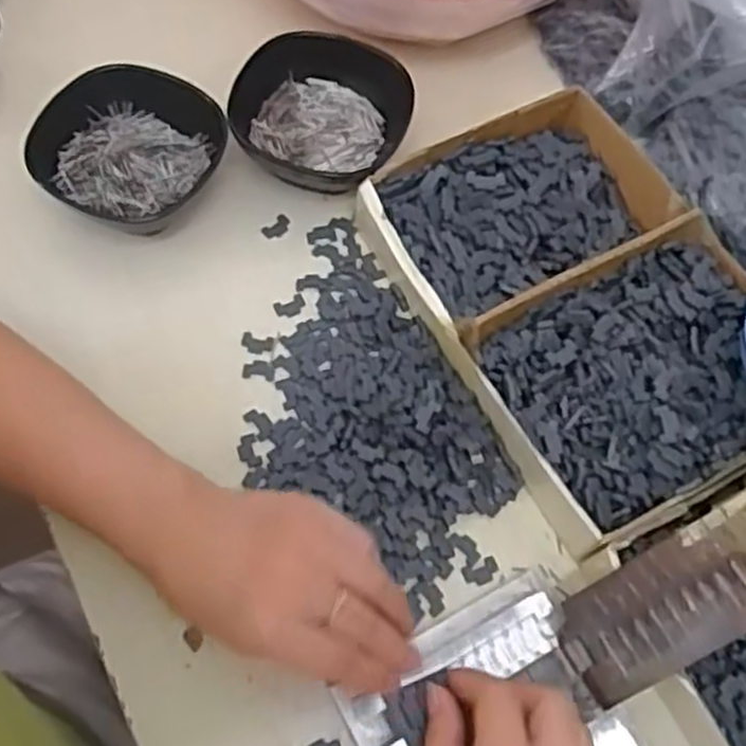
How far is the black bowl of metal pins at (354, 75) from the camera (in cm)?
53.8
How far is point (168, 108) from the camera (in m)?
0.497
